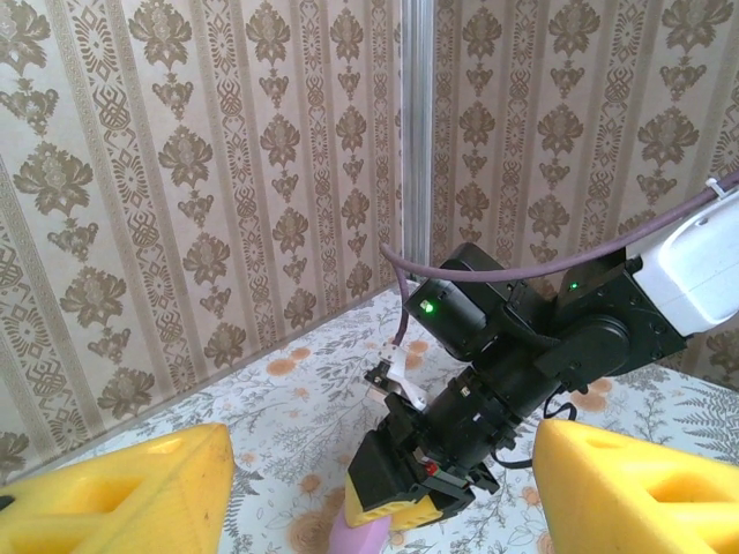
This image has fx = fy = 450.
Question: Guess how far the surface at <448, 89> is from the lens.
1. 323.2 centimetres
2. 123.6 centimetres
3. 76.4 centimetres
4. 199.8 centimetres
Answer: 3

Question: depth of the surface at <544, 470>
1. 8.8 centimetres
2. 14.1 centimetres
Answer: 1

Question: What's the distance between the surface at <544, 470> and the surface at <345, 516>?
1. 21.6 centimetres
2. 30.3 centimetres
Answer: 2

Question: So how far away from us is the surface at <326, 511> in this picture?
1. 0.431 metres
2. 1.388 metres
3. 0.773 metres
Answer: 1

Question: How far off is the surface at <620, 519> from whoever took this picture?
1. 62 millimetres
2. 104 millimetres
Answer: 1

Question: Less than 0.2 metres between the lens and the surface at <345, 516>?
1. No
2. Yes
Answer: 1

